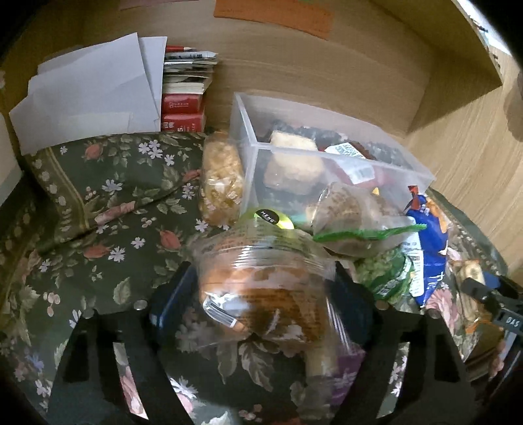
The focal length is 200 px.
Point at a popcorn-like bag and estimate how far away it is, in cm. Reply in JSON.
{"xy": [222, 183], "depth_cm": 14.5}
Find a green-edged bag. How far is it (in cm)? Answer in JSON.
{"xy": [353, 212], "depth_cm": 12.0}
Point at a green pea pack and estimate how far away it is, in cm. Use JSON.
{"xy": [386, 275], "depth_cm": 12.8}
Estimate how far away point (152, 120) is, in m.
0.215
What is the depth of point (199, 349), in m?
0.084
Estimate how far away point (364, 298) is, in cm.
7.1
